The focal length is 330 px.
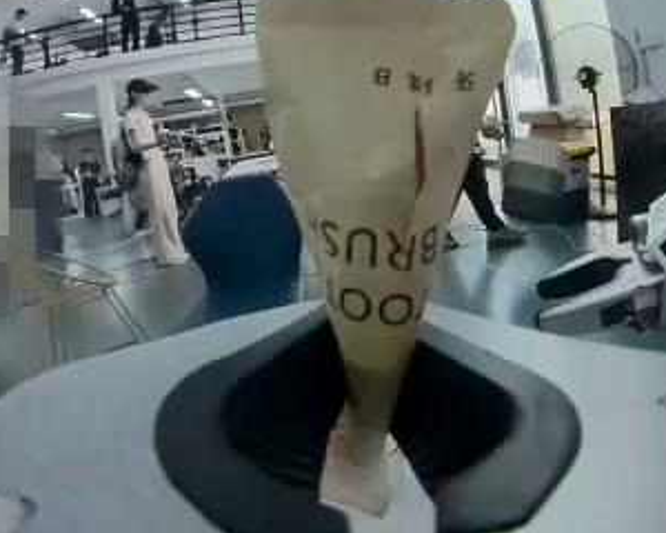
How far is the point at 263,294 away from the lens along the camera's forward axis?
1228 millimetres

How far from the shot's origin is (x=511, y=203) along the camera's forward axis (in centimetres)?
272.8

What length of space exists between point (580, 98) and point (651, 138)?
5.306 ft

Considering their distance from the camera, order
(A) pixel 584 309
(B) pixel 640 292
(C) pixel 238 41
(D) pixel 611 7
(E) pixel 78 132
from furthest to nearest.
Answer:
1. (E) pixel 78 132
2. (C) pixel 238 41
3. (D) pixel 611 7
4. (A) pixel 584 309
5. (B) pixel 640 292

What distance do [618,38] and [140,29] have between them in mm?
7091

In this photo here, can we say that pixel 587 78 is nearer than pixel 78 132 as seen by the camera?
Yes

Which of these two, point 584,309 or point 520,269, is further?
point 520,269

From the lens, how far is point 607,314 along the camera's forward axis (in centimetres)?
26.7

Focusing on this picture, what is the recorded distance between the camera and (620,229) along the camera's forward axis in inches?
63.67

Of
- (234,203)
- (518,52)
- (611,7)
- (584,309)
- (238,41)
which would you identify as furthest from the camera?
(238,41)

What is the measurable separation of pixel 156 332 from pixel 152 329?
0.143 ft

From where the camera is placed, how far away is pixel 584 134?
87.64 inches

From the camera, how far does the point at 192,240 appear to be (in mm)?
1220

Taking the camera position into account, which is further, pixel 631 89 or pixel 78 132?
pixel 78 132

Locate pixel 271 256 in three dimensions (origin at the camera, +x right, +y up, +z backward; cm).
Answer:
(-22.6, 3.2, -126.9)

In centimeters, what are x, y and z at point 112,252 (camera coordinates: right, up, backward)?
(-243.2, 1.1, -346.8)

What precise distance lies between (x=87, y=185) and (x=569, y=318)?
23.384ft

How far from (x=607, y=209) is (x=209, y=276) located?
2723 millimetres

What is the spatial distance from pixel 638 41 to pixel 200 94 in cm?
755.3

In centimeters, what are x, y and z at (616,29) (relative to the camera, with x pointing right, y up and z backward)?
(212.0, 151.6, -153.1)

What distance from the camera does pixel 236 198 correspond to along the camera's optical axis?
1237 millimetres

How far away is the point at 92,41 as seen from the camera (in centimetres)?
444.3

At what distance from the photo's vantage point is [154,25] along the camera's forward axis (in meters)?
4.537
